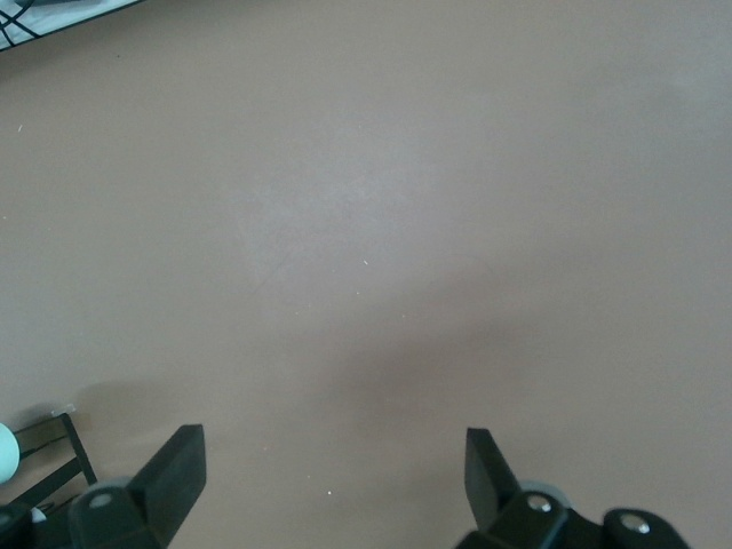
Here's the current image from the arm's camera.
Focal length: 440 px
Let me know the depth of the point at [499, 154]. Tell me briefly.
Roughly 52.6 cm from the viewpoint.
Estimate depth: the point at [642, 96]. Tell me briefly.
51.6 cm or so.
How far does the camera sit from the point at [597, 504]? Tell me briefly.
Depth: 55.9 cm.
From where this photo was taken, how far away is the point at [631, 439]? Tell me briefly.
Depth: 55.0 cm.
